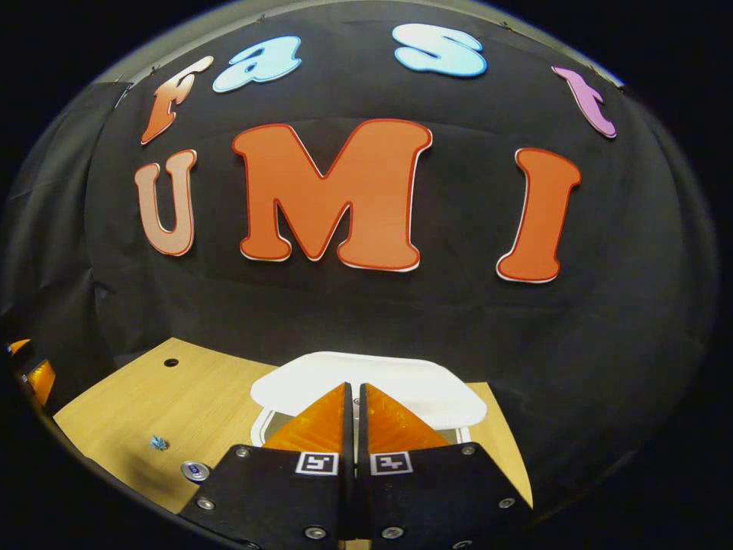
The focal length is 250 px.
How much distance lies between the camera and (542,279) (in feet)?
1.290

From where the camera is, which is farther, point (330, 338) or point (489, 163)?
point (330, 338)

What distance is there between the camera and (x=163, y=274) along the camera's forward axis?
1.746 feet

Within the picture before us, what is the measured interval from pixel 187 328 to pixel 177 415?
1.104ft

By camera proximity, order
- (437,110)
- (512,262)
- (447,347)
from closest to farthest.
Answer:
(437,110)
(512,262)
(447,347)

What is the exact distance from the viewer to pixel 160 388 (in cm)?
43.7

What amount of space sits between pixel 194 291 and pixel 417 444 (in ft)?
2.211

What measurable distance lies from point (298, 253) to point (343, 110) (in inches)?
12.37

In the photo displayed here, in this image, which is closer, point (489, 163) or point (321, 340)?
point (489, 163)

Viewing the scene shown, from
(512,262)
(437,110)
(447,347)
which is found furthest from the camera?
(447,347)

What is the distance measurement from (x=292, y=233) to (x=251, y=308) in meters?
0.251

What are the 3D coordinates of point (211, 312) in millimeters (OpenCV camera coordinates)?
(-427, 114, 568)

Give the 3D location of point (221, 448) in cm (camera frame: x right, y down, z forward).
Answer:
(-29.7, 41.3, 31.6)

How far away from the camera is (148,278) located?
0.544 m

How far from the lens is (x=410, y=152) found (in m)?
0.345

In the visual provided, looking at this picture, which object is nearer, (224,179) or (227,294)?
(224,179)

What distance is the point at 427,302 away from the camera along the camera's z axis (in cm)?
45.8

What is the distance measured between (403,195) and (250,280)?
0.375 metres

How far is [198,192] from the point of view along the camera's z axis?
1.374ft

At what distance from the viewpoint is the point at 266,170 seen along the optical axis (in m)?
0.385

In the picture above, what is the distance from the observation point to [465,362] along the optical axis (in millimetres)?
518

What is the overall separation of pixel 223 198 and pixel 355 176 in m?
0.279

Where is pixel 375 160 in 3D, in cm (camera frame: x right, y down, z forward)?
(1.7, -21.3, 35.8)
